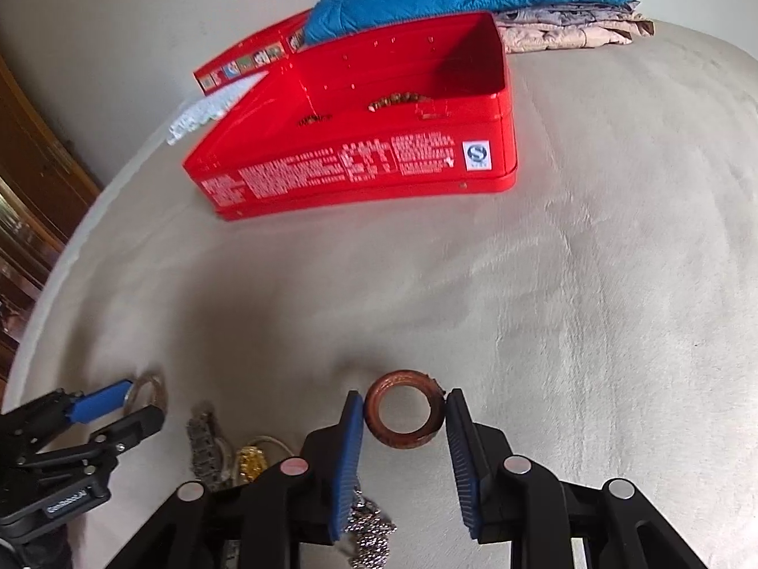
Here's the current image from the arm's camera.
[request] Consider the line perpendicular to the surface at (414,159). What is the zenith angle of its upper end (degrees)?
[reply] 88
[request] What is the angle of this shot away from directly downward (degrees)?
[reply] 40
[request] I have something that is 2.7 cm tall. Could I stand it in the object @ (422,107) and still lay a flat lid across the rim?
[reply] Yes
